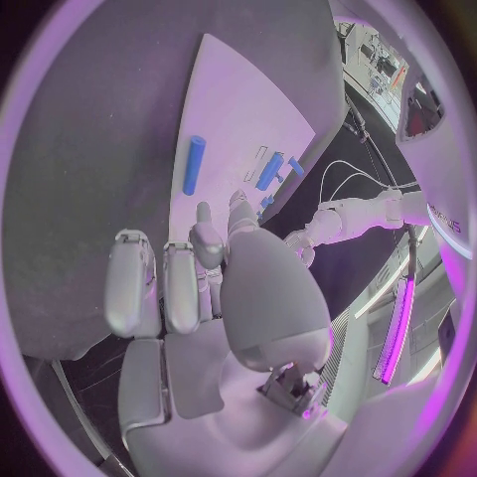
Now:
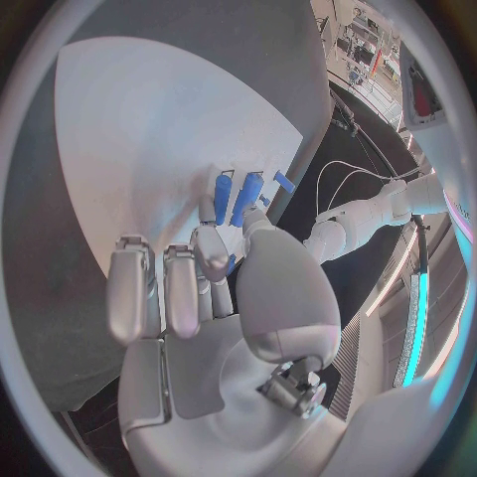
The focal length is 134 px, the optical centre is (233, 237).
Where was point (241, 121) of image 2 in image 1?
[277, 116]
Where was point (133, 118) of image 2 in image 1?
[228, 98]
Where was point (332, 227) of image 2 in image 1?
[331, 215]
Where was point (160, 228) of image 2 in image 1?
[216, 172]
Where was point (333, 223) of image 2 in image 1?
[332, 212]
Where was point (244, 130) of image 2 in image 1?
[277, 122]
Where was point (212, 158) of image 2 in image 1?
[256, 135]
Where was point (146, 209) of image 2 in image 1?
[215, 155]
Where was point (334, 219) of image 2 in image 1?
[333, 209]
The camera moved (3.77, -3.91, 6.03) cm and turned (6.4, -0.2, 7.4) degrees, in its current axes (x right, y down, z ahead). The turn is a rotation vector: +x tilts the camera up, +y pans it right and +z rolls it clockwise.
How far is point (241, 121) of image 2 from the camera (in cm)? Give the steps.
Match in image 1: (277, 116)
Lens distortion: too large to triangulate
Estimated depth ≈ 11.1 cm
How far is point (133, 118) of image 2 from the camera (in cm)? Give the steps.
Match in image 1: (228, 98)
Lens distortion: too large to triangulate
Estimated depth ≈ 4.9 cm
